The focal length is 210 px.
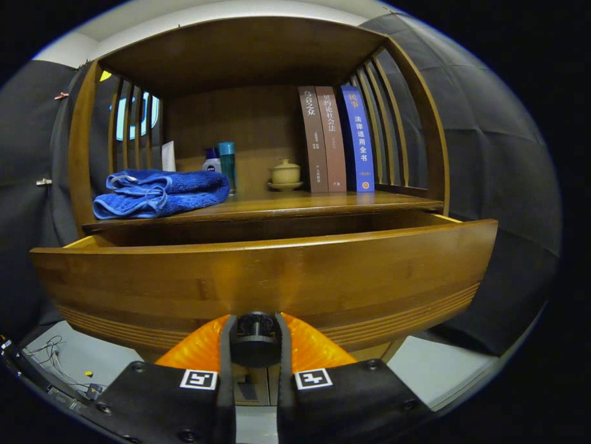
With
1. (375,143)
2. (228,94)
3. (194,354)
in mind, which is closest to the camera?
(194,354)

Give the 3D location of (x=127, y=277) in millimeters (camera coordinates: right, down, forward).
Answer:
(-125, 48, 119)

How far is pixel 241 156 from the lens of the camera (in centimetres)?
52.4

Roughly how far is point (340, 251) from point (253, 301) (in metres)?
0.070

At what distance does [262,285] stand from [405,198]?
0.898ft

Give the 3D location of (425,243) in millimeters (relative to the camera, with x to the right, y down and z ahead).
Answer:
(107, 18, 148)

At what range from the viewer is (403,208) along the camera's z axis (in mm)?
245

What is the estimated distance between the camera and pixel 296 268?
0.134 meters

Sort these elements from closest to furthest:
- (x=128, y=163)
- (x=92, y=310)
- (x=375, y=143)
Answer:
1. (x=92, y=310)
2. (x=128, y=163)
3. (x=375, y=143)

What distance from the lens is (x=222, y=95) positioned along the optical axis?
1.561ft

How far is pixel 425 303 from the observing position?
6.30 inches

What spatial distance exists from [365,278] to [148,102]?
60.6cm

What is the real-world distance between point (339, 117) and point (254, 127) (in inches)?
9.35

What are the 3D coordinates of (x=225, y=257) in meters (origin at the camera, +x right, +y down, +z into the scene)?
(-0.043, 0.026, 0.126)

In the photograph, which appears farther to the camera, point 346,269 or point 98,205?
point 98,205

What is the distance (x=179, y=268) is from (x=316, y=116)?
39.4 cm

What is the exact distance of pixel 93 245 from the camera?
0.193 metres

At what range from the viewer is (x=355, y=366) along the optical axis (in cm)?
6.5

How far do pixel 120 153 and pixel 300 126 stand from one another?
0.449 m

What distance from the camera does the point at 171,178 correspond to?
23.7 cm

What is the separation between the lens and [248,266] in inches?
5.08

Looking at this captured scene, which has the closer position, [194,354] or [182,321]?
[194,354]

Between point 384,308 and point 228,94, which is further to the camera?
point 228,94
